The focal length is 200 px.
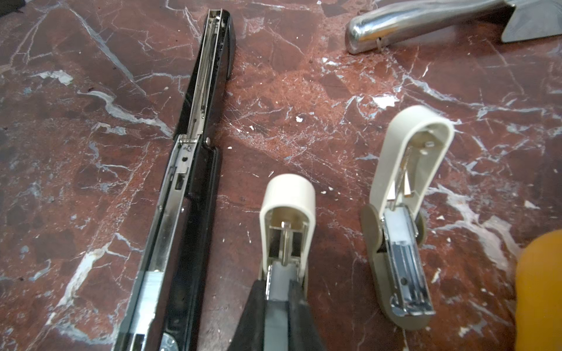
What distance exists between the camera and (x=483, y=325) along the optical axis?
0.114m

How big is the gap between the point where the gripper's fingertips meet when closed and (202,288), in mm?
60

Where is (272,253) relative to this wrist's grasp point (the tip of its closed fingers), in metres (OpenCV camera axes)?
(0.000, -0.015, 0.002)

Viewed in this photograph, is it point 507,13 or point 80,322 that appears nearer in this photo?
point 80,322

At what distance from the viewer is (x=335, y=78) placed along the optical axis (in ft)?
0.620

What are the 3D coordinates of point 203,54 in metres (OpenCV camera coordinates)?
(-0.062, -0.100, 0.173)

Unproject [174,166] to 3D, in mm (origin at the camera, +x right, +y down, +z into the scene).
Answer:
(-68, -6, 135)

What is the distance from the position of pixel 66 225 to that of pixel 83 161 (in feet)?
0.175

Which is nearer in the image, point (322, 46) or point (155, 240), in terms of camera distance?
point (155, 240)

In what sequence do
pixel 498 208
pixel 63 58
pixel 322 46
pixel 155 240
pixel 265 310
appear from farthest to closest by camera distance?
pixel 63 58 > pixel 322 46 > pixel 498 208 > pixel 155 240 > pixel 265 310

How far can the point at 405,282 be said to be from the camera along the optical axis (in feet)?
0.353

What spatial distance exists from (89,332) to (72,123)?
17.4 cm

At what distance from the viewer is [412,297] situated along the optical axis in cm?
10.5

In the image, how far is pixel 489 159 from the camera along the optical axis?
0.149m

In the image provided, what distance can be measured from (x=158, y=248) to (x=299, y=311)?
0.085 m

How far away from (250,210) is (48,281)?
0.492ft

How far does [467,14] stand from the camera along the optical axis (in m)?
0.176

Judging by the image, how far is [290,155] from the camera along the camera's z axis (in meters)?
0.162

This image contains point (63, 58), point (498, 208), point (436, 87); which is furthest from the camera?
point (63, 58)

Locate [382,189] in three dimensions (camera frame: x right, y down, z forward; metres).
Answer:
(0.060, 0.006, 0.110)

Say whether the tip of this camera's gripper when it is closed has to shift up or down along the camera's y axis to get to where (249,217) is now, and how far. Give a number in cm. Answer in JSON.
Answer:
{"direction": "up", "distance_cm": 2.2}

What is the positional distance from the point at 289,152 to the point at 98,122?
18.6 cm

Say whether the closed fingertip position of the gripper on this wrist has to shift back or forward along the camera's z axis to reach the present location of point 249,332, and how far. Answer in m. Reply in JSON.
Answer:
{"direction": "back", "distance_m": 0.030}

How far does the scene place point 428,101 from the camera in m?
0.172

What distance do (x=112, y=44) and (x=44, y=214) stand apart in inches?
7.45

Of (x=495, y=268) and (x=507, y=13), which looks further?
(x=507, y=13)

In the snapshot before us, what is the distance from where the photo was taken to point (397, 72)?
186mm
